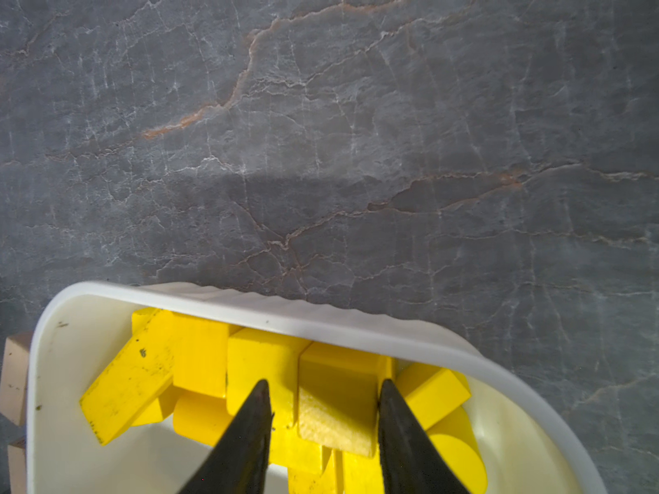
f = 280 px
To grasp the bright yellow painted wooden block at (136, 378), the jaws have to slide left.
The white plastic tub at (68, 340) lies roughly 15.2 cm from the fingertips.
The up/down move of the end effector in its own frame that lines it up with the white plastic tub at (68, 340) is 2.7 cm down.
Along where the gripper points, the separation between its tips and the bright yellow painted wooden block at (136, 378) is 3.7 cm.
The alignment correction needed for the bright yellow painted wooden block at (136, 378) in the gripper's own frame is 9.8 cm to the left and 3.8 cm down.
